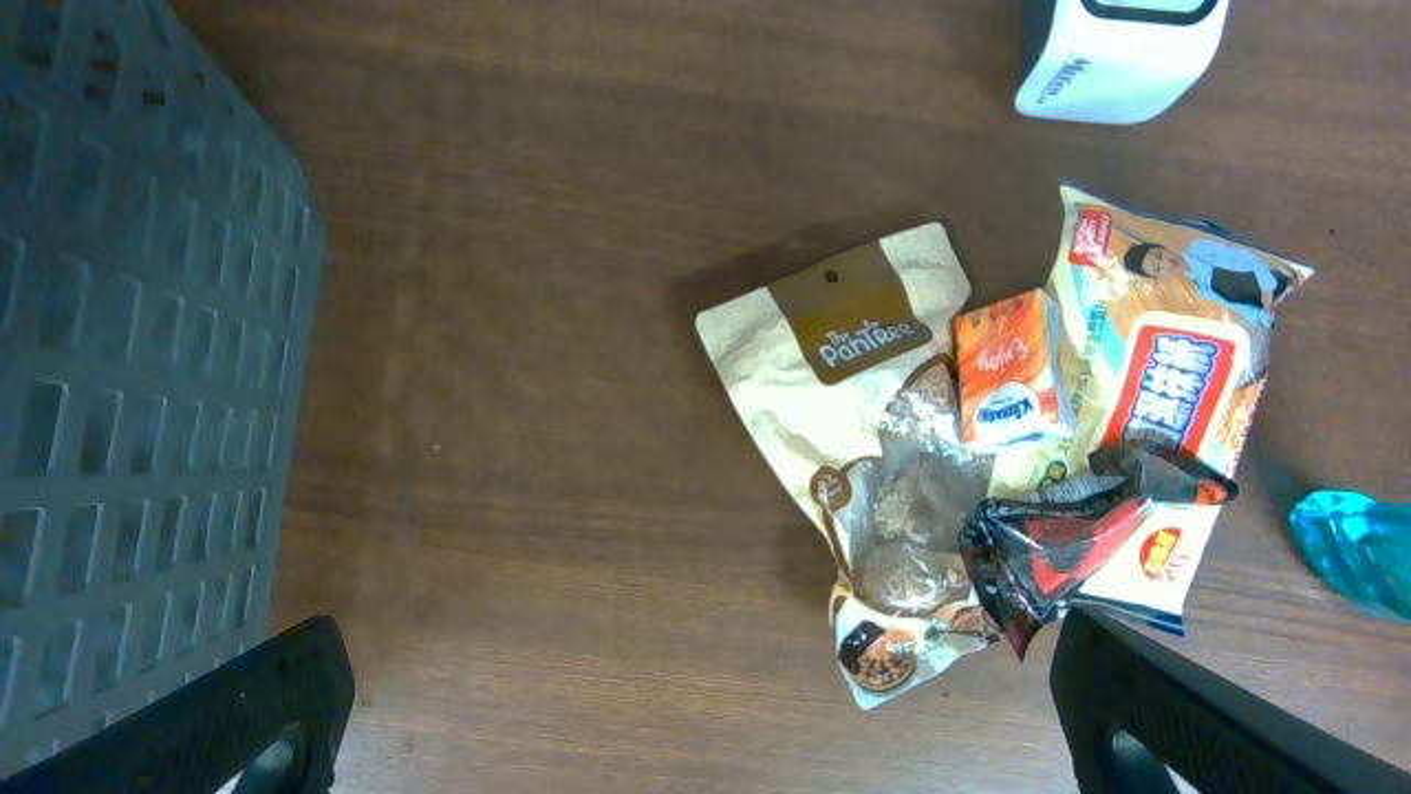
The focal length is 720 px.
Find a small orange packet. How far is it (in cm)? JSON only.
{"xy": [1017, 411], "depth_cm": 35.1}
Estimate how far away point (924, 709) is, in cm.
38.9
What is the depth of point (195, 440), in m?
0.289
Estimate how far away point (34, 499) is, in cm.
20.8
